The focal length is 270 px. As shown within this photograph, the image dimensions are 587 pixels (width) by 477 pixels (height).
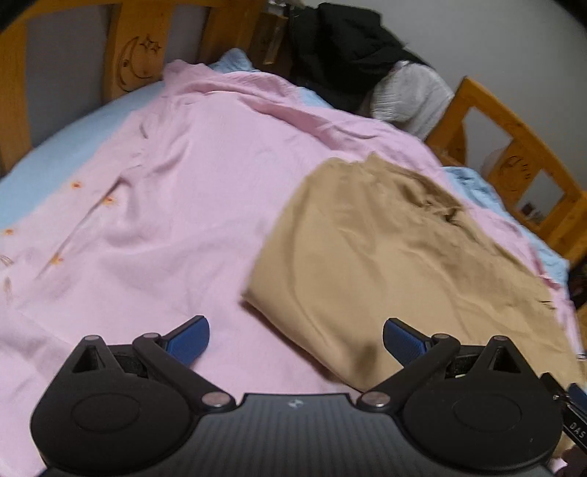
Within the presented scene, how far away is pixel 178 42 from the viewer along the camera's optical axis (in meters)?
0.383

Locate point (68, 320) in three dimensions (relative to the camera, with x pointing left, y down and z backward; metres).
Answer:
(0.144, 0.041, -0.125)

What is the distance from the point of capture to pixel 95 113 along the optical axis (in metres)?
0.270

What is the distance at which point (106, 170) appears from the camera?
0.212 m

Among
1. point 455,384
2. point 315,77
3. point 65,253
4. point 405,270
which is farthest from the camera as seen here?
point 315,77

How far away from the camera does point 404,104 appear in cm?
82.3

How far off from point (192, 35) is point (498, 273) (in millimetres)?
683

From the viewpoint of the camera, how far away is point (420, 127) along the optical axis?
886 mm

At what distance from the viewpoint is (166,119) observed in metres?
0.280

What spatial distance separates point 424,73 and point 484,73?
138.9 centimetres

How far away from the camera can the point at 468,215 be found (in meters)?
0.301

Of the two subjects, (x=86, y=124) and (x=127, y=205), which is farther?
(x=86, y=124)

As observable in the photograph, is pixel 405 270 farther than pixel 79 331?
Yes

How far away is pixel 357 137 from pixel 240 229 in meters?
0.283

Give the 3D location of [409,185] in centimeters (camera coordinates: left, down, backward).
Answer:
(-15.0, -9.2, -33.7)

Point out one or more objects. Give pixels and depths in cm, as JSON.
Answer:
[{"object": "pink sheet", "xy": [165, 206], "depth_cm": 20.7}]

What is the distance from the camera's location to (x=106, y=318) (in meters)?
0.138

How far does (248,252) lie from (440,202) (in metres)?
0.270
